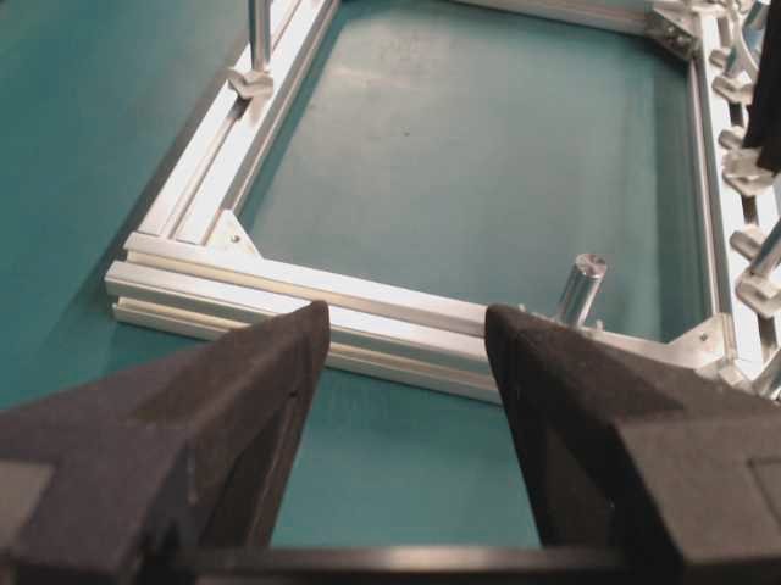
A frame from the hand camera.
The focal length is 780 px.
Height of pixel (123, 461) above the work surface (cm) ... 23.5
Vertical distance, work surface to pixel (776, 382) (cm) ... 4.1
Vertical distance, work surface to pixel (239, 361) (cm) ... 21.8
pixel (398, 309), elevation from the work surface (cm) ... 2.4
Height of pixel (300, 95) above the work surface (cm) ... 0.0
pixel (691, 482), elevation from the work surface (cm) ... 23.9
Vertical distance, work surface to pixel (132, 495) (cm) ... 23.7
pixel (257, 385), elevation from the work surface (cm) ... 21.9
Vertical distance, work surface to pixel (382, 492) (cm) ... 0.0
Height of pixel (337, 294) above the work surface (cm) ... 2.4
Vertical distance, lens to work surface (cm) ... 29.3
